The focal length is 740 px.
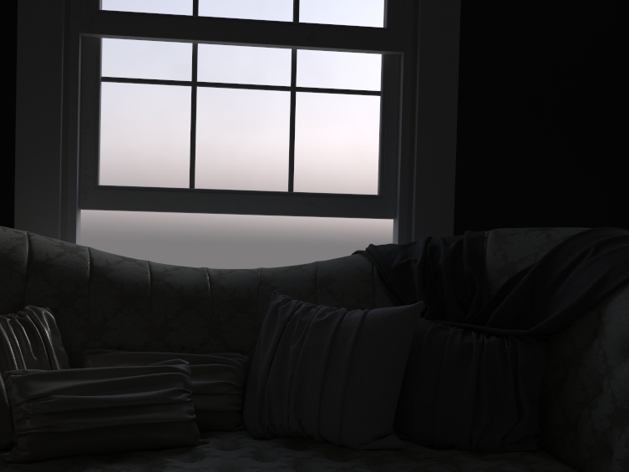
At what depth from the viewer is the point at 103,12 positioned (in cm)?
309

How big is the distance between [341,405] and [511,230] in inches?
37.0

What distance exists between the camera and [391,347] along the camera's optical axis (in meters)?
2.24

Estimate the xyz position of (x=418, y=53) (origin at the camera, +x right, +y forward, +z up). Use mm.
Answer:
(447, 3239, 785)

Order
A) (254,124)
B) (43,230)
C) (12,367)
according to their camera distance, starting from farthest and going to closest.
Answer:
(254,124), (43,230), (12,367)

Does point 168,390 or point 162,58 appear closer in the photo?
point 168,390

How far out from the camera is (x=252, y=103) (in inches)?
127

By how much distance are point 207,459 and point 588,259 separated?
1287mm

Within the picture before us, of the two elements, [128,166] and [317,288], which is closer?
[317,288]

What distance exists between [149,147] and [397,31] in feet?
3.87

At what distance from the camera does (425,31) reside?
3230mm

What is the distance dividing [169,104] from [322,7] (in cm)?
78

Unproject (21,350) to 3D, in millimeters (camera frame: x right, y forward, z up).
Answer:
(-882, 2205, -344)

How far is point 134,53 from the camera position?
3175 millimetres

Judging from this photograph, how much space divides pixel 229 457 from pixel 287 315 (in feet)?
1.76

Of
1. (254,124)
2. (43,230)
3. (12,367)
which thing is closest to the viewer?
(12,367)

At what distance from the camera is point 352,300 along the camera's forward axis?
2.60 meters

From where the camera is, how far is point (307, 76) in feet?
10.7

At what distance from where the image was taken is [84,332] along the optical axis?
2453mm

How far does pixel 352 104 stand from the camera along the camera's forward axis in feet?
10.8

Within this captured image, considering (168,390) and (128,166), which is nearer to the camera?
(168,390)

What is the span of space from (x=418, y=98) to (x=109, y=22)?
1.34 m

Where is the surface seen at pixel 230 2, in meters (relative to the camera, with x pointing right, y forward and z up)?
(-0.36, 3.18, 0.99)
